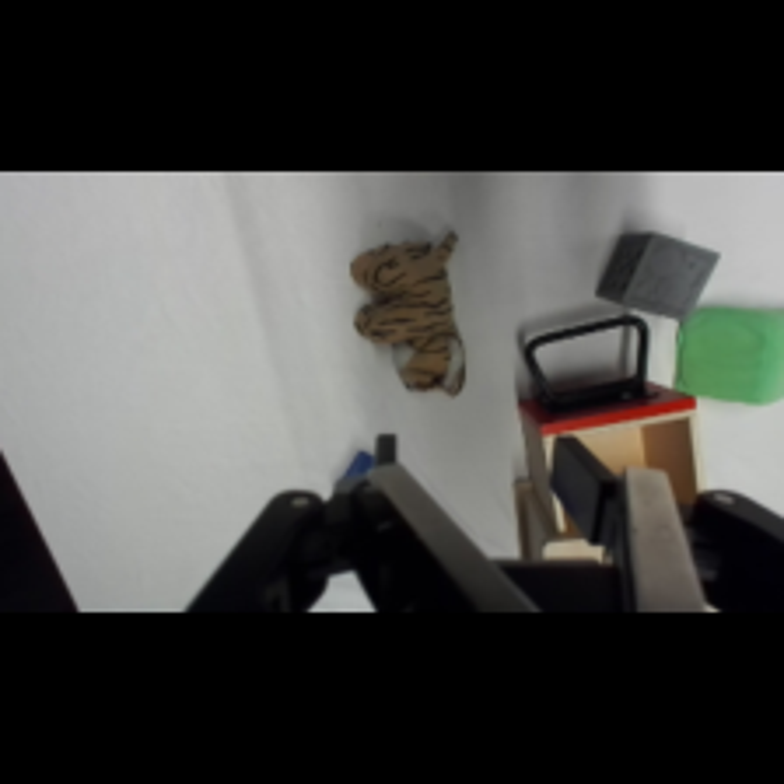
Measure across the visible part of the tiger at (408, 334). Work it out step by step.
Actual size: about 12.1 cm
Edges: (403, 242), (412, 389)
Apparent size = sqrt((412 - 403)^2 + (389 - 242)^2) = 147 px
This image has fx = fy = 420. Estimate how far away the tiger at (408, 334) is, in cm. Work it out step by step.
Depth = focal length * actual size / apparent size = 420 * 12.1 / 147 = 34.6 cm
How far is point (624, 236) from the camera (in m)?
0.36
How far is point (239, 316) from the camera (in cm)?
40.4
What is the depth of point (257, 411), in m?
0.43
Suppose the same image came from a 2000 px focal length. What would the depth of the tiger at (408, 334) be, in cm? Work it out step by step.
Depth = focal length * actual size / apparent size = 2000 * 12.1 / 147 = 164.6 cm
